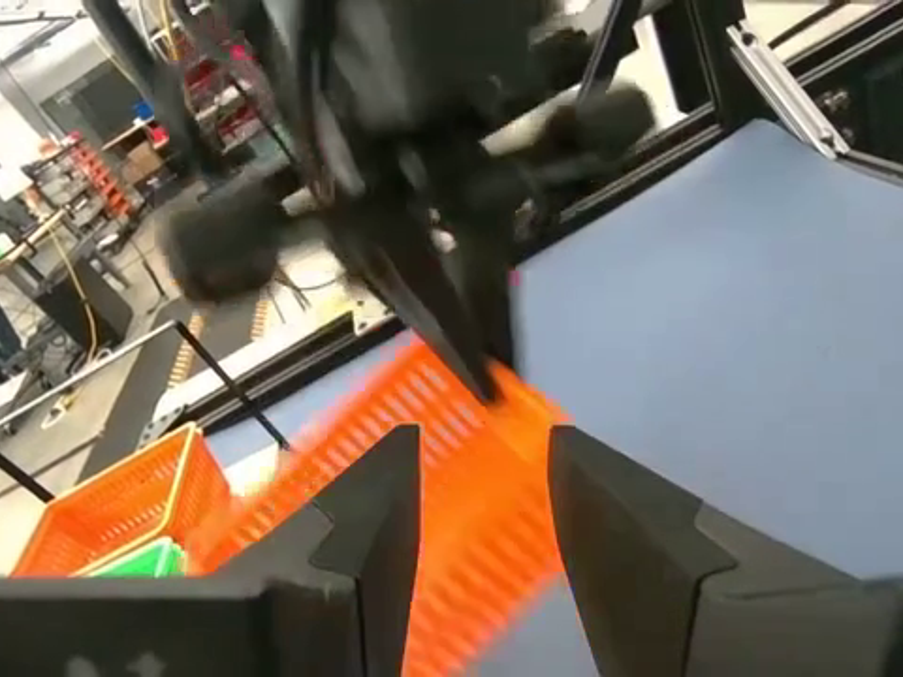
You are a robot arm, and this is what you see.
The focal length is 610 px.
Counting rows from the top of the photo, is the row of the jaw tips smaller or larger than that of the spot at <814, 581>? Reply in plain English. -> The row number is smaller for the jaw tips.
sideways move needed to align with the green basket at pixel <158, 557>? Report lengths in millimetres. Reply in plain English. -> The sideways correction needed to align the end effector with the green basket at pixel <158, 557> is 168 mm to the left.
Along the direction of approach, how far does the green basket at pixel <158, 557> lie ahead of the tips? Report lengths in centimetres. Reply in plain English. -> Ignoring sideways offset, the green basket at pixel <158, 557> is ahead of the fingertips along the tool axis by 19.1 cm.
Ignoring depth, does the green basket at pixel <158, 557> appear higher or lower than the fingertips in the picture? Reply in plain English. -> In the picture, the green basket at pixel <158, 557> appears lower than the fingertips.
